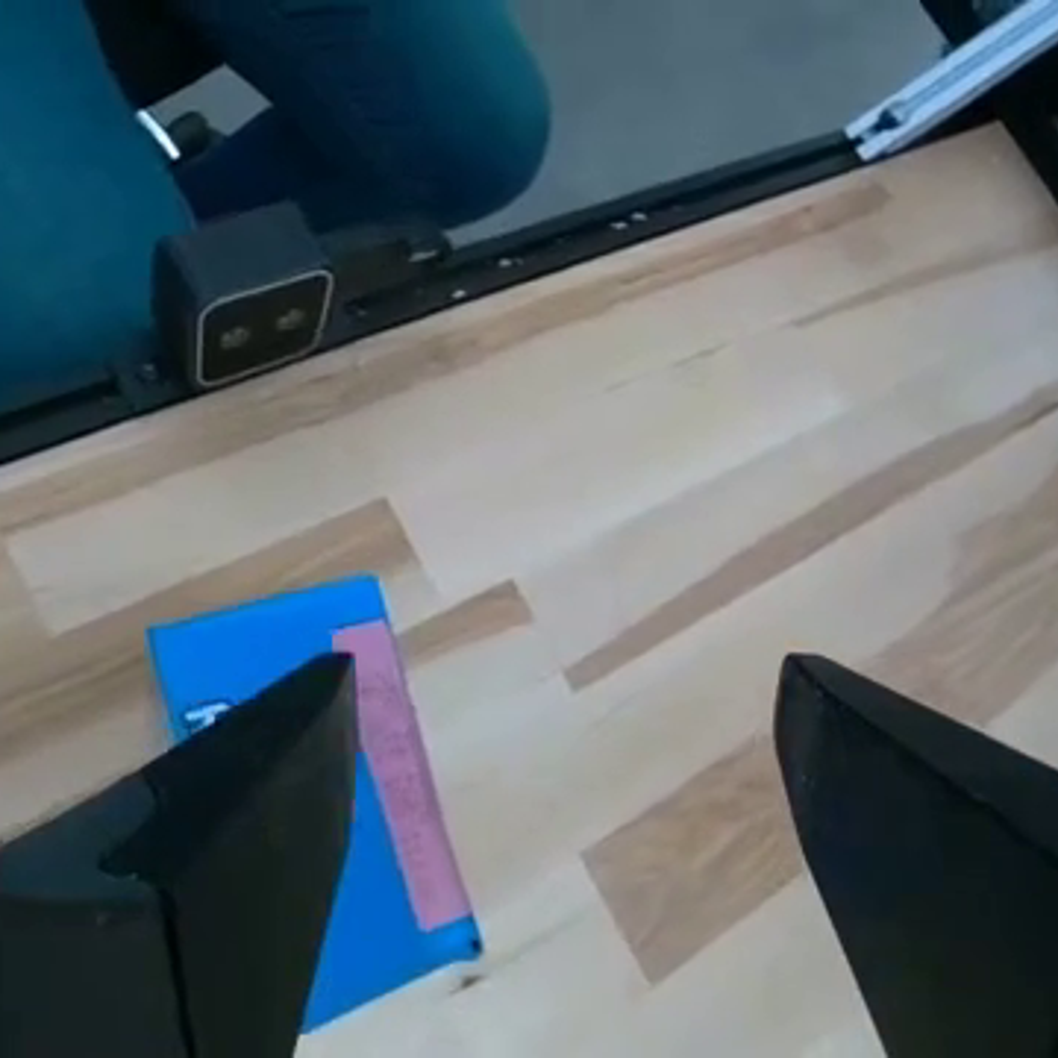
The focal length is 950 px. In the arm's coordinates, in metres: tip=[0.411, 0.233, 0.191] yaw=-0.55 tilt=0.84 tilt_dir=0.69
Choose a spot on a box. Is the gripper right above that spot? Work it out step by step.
Box: pixel (368, 906)
Spot straight below the gripper: (413, 790)
Error right in the image ≈ -0.007 m
Error up in the image ≈ -0.019 m
Image right, in the arm's axes = (cos(yaw), sin(yaw)) = (cos(-0.55), sin(-0.55)) = (0.853, -0.523)
Image up, in the arm's axes = (-sin(yaw), cos(yaw)) = (0.523, 0.853)
Move = error right × image right + error up × image up = -0.007 × (0.853, -0.523) + (-0.019) × (0.523, 0.853) = (-0.016, -0.013) m
Target = tip + move = (0.411, 0.233) + (-0.016, -0.013) = (0.395, 0.220) m
Length of the move = √((-0.016)² + (-0.013)²) = 0.021 m
Lined up (within 0.02 m)? 0.021 ≥ 0.02, so no
